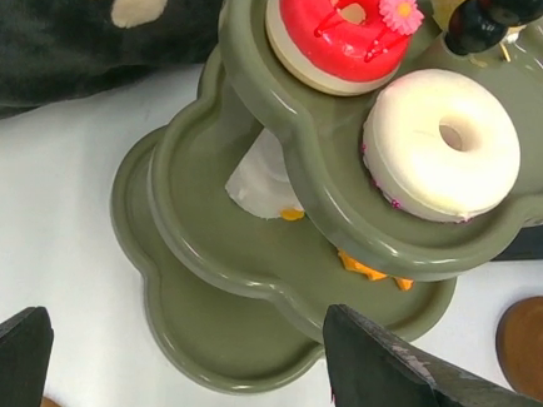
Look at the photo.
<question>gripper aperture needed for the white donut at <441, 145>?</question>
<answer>7cm.</answer>
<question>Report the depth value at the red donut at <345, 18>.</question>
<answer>25cm.</answer>
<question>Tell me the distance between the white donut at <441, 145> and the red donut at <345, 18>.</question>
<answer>8cm.</answer>
